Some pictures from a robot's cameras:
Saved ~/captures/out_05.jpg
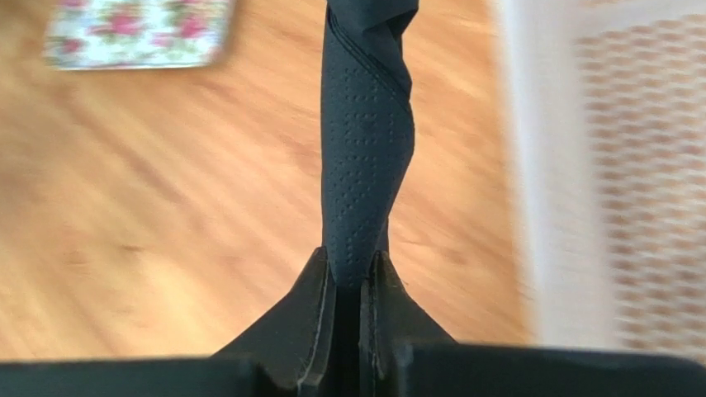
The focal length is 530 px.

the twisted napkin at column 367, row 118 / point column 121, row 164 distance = 45.1 cm
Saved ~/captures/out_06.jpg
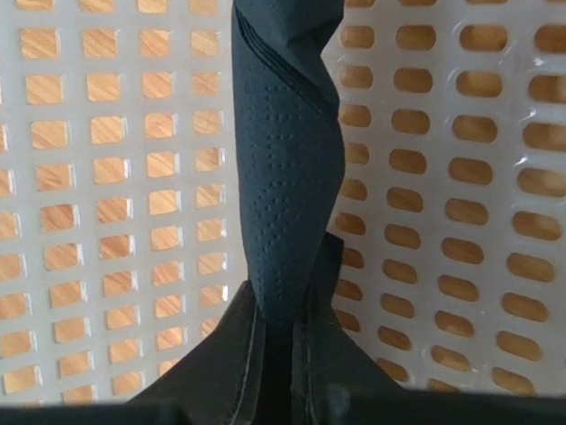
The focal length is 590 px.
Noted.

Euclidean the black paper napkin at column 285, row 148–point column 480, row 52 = 5.1 cm
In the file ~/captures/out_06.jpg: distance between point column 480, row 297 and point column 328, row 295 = 3.9 cm
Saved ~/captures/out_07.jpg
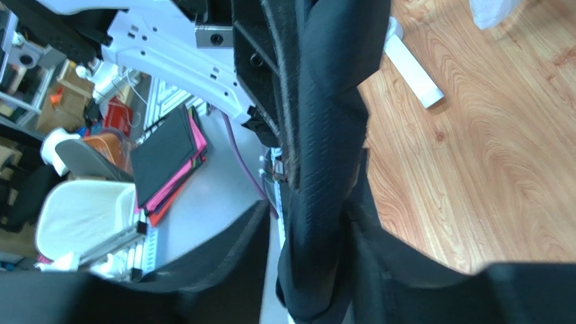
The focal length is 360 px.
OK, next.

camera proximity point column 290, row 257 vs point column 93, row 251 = Point column 290, row 257
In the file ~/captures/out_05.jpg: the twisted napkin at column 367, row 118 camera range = 10.7 cm
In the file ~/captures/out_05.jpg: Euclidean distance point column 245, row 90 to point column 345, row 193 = 37.6 cm
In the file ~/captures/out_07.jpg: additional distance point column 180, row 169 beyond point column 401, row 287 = 75.4 cm
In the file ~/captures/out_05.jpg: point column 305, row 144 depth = 43.3 cm
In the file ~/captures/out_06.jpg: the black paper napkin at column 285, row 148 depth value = 10.7 cm
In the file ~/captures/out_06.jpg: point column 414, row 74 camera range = 13.7 cm
